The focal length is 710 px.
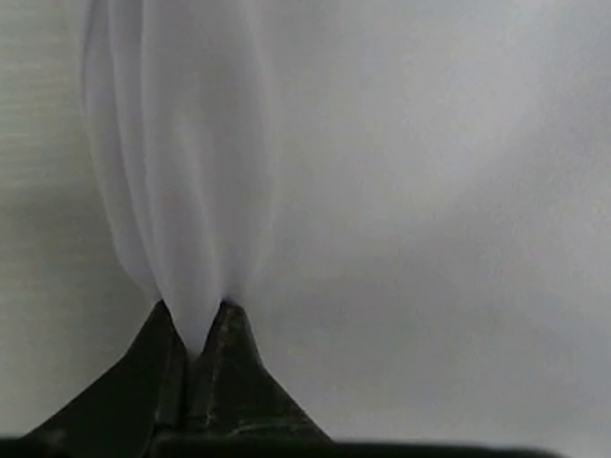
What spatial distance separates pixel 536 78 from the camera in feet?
0.473

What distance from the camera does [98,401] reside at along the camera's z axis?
0.292ft

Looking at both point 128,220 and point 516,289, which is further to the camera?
point 516,289

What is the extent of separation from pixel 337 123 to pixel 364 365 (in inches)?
2.31

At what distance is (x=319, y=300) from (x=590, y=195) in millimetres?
62

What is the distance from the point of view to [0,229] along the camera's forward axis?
13.7 cm

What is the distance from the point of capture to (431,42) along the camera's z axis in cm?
13.7

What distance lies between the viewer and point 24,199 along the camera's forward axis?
135 millimetres

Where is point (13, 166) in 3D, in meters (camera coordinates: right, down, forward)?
(-0.057, -0.012, 0.132)

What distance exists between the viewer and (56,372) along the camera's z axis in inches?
6.06

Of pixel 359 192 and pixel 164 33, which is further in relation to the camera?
pixel 359 192

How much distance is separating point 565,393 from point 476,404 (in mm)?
22

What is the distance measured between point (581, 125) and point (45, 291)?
116 millimetres

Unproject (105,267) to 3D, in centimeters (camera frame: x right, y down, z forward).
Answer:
(-4.2, 0.8, 14.6)

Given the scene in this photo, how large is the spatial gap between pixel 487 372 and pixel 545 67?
71 mm

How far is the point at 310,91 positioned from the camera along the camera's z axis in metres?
0.136

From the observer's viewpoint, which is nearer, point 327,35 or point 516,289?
point 327,35

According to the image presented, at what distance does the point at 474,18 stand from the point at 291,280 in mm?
63

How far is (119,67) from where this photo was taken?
0.127 meters

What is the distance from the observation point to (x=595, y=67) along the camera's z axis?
0.478 feet

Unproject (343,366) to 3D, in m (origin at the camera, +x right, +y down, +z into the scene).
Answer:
(0.008, 0.032, 0.165)
